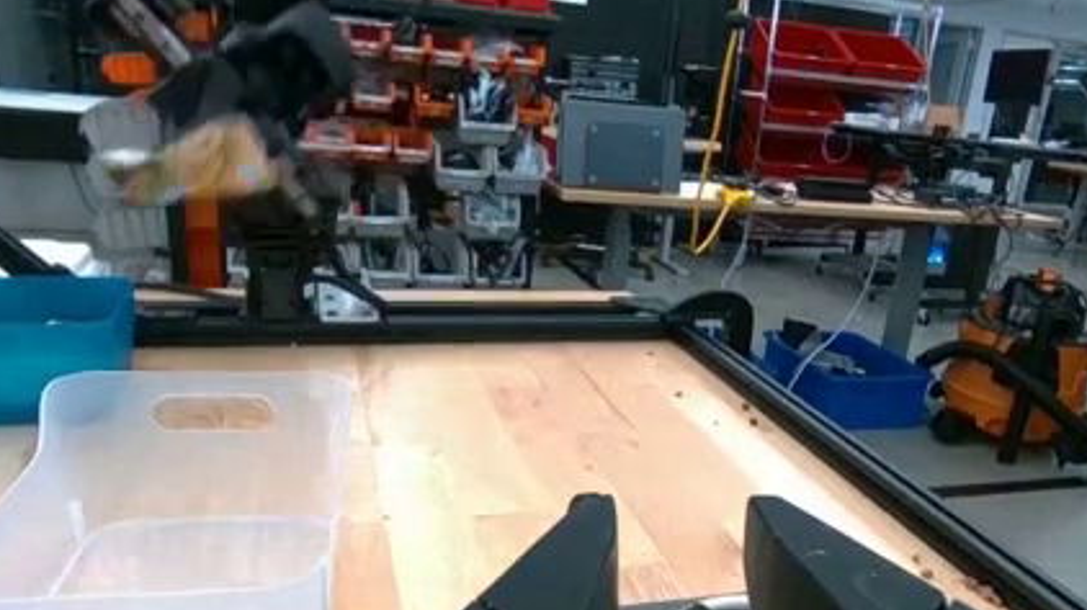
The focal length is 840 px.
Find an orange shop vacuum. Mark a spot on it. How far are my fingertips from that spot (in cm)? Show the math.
Where the fingertips would meet: at (683, 528), depth ≈ 10.9 cm
Orange shop vacuum: at (1023, 353), depth ≈ 263.7 cm
Forward = object depth - fingertip depth = 263.7 - 10.9 = 252.8 cm
Right of the fingertips ≈ 132.7 cm
Down from the fingertips ≈ -12.1 cm
Distance = √(forward² + right² + down²) = √(252.8² + 132.7² + (-12.1)²) = 285.8 cm
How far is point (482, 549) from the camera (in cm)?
44.2
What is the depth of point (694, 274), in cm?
372.6
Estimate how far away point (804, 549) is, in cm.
8.7
